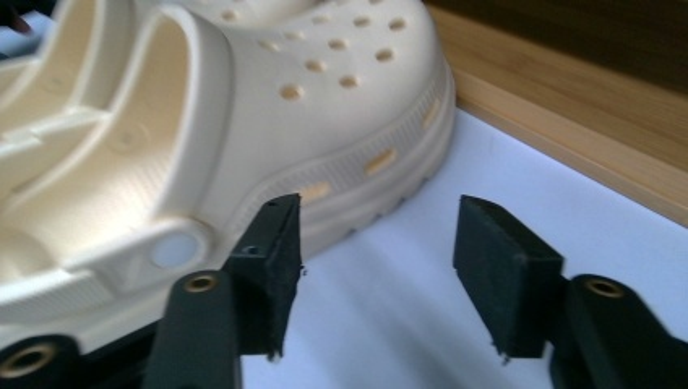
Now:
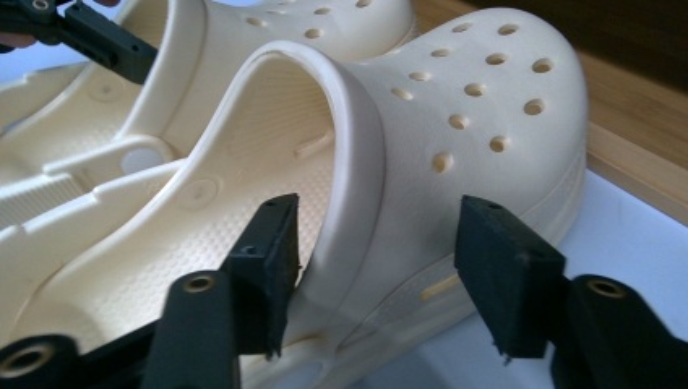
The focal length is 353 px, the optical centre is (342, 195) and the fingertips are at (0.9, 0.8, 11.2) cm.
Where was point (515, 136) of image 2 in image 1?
[364, 77]
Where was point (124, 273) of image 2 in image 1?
[68, 205]
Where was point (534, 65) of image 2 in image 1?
[390, 24]
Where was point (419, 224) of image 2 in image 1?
[269, 137]
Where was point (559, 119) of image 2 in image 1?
[406, 64]
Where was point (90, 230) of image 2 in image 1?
[34, 165]
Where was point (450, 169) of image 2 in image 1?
[300, 99]
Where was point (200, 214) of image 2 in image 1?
[131, 158]
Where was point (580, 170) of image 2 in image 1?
[441, 108]
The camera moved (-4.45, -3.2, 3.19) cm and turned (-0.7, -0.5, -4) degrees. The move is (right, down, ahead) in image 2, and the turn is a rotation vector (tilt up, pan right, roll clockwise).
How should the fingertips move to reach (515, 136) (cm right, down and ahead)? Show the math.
Match in image 1: (364, 77)
Lens distortion: small
With the camera's turn undone = (364, 77) rotated by (0.7, 0.5, 4) degrees = (376, 74)
Parallax in x = 376 - 515 = -139 px
Pixels from centre = 376 - 342 = 34 px
Depth = (focal length × move right - pixels from centre × move ahead) / parallax = (353 × (-4.45) - 34 × 3.19) / (-139) = (-1570.85 - 108.46) / (-139) = -1679.31 / (-139) = 12.1 cm
Right of the camera = (x - centre x) × depth / focal length = (515 - 342) × 12.1 / 353 = 5.9 cm
Down from the camera = (y - centre y) × depth / focal length = (136 - 195) × 12.1 / 353 = -2.0 cm
From the fingertips = (right, down, depth) - fingertips = (5.9, -2.0, 12.1) - (0.9, 0.8, 11.2) = (5.0, -2.8, 0.9) cm
Between the fingers? no
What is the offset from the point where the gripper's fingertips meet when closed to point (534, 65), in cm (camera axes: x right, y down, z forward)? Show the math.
Match in image 1: (390, 24)
Lens distortion: small
With the camera's turn undone = (390, 24) rotated by (0.7, 0.5, 4) degrees = (405, 22)
Parallax in x = 405 - 534 = -129 px
Pixels from centre = 405 - 342 = 63 px
Depth = (focal length × move right - pixels from centre × move ahead) / parallax = (353 × (-4.45) - 63 × 3.19) / (-129) = (-1570.85 - 200.97) / (-129) = -1771.82 / (-129) = 13.7 cm
Right of the camera = (x - centre x) × depth / focal length = (534 - 342) × 13.7 / 353 = 7.5 cm
Down from the camera = (y - centre y) × depth / focal length = (65 - 195) × 13.7 / 353 = -5.0 cm
From the fingertips = (right, down, depth) - fingertips = (7.5, -5.0, 13.7) - (0.9, 0.8, 11.2) = (6.6, -5.8, 2.5) cm
Between the fingers? no
